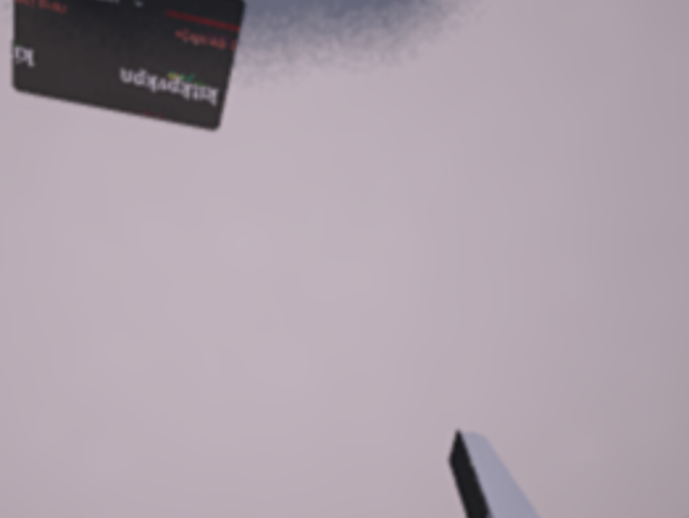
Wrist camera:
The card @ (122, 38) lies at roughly 26.8 centimetres from the camera.
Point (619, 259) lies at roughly 37.2 centimetres from the camera.
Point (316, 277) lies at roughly 34.6 centimetres from the camera.
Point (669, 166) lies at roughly 34.7 centimetres from the camera.
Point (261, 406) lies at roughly 38.8 centimetres from the camera.
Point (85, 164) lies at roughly 29.3 centimetres from the camera.
